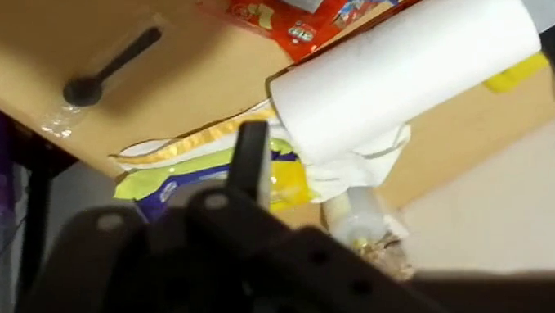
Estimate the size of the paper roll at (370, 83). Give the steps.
True size ~ 28.0 cm
Opposite edges: (287, 128), (522, 3)
Size in pixels = sqrt((522 - 287)**2 + (128 - 3)**2) = 266 px
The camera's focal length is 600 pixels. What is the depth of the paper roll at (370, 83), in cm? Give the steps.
Depth = focal length * true size / size in pixels = 600 * 28.0 / 266 = 63.2 cm
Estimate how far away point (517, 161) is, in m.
0.867
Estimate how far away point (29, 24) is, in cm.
60.6
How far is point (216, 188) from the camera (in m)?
0.118
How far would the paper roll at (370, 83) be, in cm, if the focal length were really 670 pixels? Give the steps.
Depth = focal length * true size / size in pixels = 670 * 28.0 / 266 = 70.5 cm
